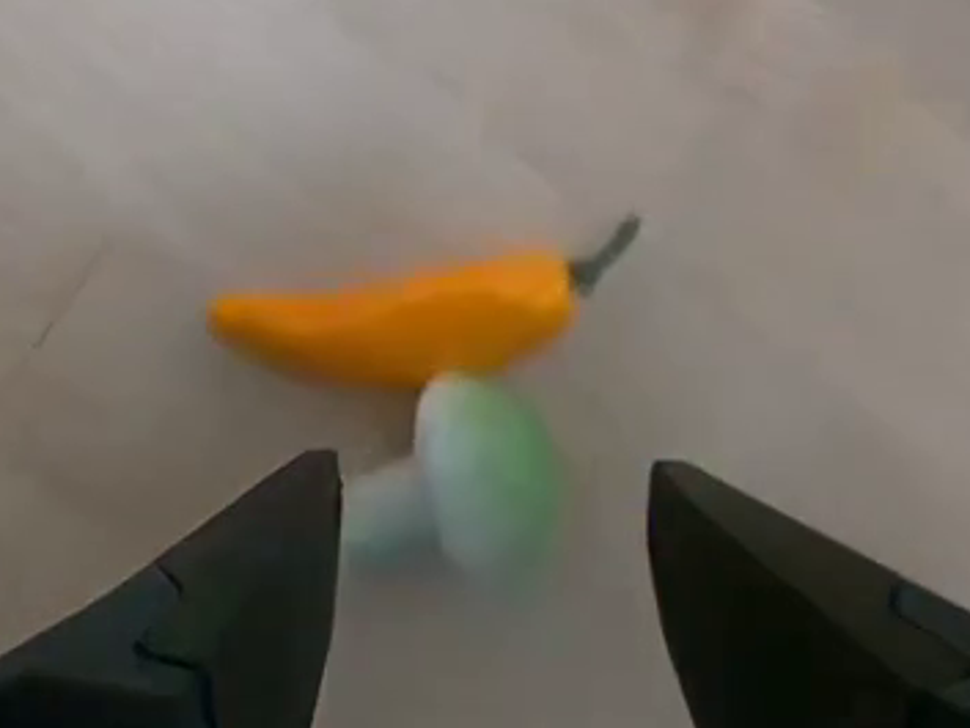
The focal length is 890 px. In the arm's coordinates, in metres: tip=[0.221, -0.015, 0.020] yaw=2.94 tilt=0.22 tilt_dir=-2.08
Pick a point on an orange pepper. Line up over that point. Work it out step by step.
Orange pepper: at (402, 311)
Going straight down, the gripper lands at: (487, 451)
Error right in the picture: about -0.012 m
Error up in the picture: about 0.019 m
Picture right, in the arm's axes = (cos(yaw), sin(yaw)) = (cos(2.94), sin(2.94)) = (-0.980, 0.200)
Picture up, in the arm's axes = (-sin(yaw), cos(yaw)) = (-0.200, -0.980)
Move = error right * picture right + error up * picture up = -0.012 * (-0.980, 0.200) + 0.019 * (-0.200, -0.980) = (0.008, -0.021) m
New position = tip + move = (0.221, -0.015) + (0.008, -0.021) = (0.229, -0.036) m
Distance to move = sqrt(0.008^2 + (-0.021)^2) = 0.022 m
Already lined up (within 0.02 m)? 0.022 >= 0.02, so no
